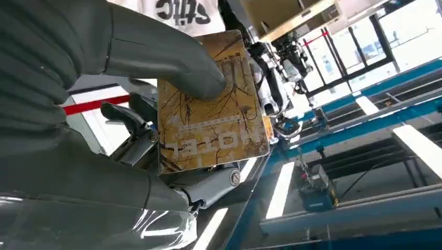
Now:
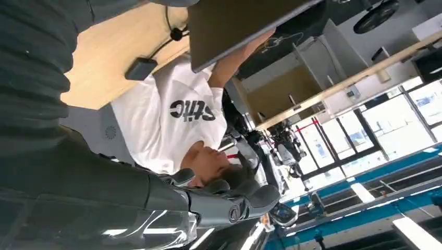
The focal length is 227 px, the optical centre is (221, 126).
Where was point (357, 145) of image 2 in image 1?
[368, 59]
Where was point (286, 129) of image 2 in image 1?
[292, 43]
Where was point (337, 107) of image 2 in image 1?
[352, 10]
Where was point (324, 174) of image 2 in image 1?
[329, 90]
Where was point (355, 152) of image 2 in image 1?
[364, 66]
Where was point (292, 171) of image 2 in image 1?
[297, 88]
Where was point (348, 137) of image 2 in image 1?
[359, 50]
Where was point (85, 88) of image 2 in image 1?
out of view
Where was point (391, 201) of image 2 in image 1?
[394, 111]
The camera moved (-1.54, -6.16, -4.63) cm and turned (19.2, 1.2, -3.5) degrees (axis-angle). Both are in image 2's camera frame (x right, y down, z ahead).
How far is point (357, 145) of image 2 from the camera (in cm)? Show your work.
In image 1: (368, 59)
Lens distortion: small
Corrected for the turn = (368, 59) rotated by (-19.2, -1.2, 3.5) degrees = (358, 146)
Parallax in x = 358 - 357 = 1 px, too small to triangulate
Estimated depth ~ 660.3 cm
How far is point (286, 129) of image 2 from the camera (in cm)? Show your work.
In image 1: (292, 43)
Lens distortion: small
Corrected for the turn = (292, 43) rotated by (-19.2, -1.2, 3.5) degrees = (285, 127)
Parallax in y = 127 - 129 = -2 px, too small to triangulate
Estimated depth ~ 426.6 cm
